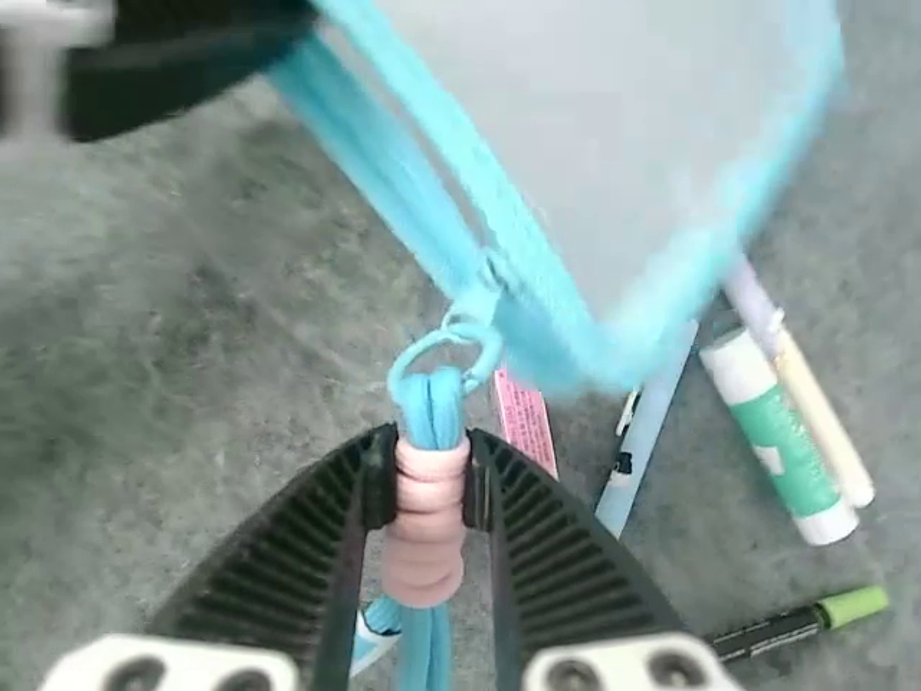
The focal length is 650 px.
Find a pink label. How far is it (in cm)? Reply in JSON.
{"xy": [525, 421], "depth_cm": 22.0}
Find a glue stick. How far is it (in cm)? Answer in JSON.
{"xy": [770, 454], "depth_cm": 23.7}
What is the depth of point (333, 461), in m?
0.118
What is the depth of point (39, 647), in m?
0.209
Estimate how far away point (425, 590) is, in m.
0.138
